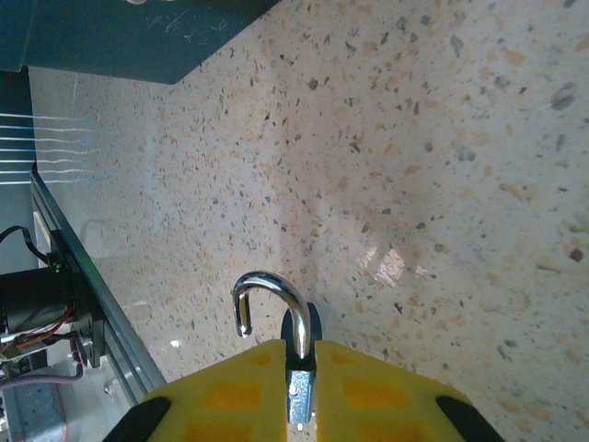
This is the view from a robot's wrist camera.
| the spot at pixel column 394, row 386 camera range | 70 mm |
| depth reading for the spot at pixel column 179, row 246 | 188 mm |
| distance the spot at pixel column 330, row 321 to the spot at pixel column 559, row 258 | 64 mm |
